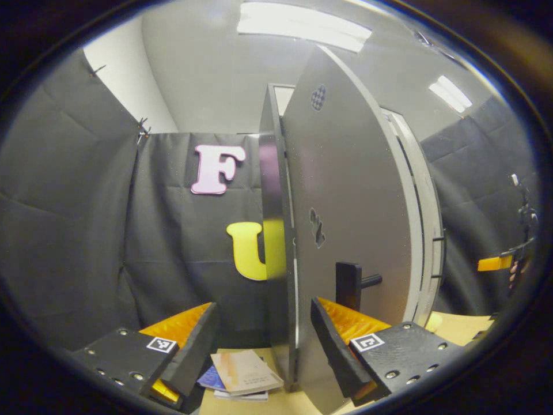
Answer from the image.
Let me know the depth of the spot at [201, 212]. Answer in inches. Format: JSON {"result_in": 31.8}
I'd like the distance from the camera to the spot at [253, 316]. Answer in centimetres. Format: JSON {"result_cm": 71.2}
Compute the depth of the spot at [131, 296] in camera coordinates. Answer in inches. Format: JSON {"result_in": 20.5}
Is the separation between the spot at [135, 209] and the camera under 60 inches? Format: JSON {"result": true}
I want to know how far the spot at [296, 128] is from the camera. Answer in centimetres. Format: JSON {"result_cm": 35.6}
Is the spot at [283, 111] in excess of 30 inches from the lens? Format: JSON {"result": false}
